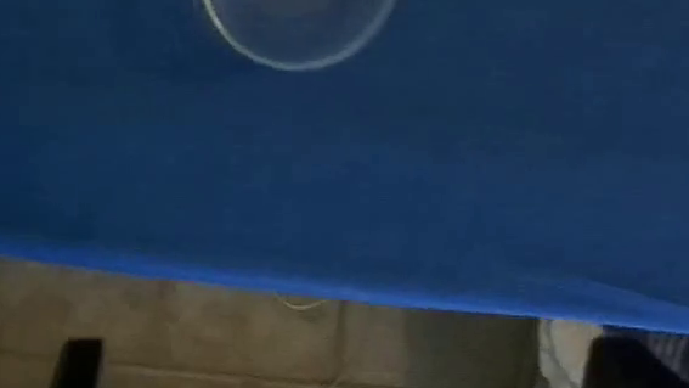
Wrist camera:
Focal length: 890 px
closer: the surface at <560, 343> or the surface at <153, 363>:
The surface at <560, 343>
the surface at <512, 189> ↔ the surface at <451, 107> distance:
2.2 inches
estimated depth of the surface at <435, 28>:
17.6 inches
